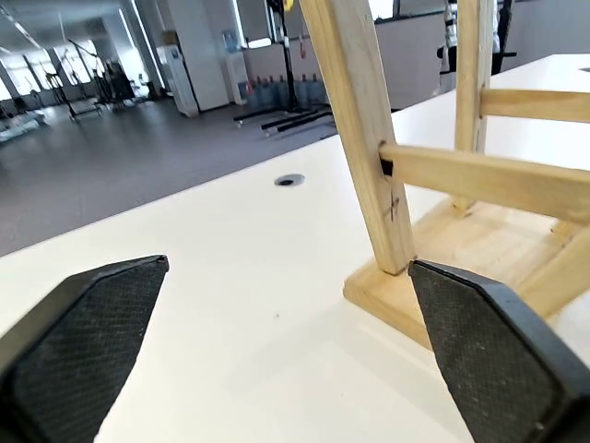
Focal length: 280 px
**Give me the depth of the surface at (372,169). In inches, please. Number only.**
7.9

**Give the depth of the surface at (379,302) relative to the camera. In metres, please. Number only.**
0.232

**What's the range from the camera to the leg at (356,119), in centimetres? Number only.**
18.3

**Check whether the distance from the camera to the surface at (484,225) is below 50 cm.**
yes

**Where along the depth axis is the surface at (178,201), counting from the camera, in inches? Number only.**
19.5

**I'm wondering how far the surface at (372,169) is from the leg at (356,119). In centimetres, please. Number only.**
3.7

